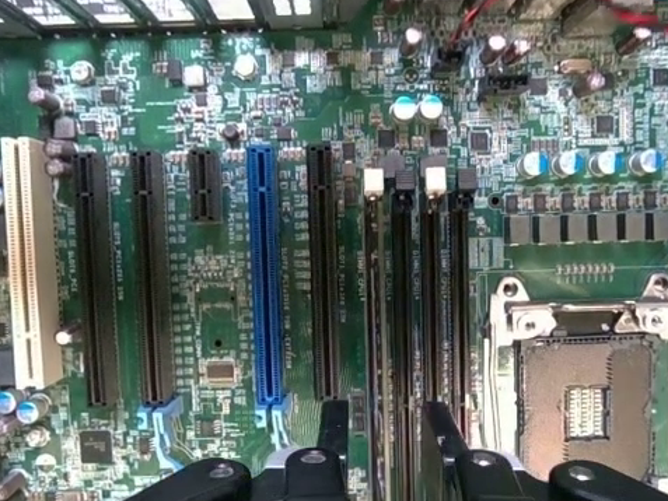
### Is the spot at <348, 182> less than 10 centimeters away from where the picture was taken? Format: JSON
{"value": false}

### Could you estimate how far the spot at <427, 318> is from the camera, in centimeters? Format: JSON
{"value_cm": 19.8}

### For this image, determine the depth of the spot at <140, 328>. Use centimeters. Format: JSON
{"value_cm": 19.5}

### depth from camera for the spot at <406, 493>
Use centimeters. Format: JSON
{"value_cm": 20.1}

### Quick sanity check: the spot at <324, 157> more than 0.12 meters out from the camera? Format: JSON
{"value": true}

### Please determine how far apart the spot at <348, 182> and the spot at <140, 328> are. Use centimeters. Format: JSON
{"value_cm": 9.0}

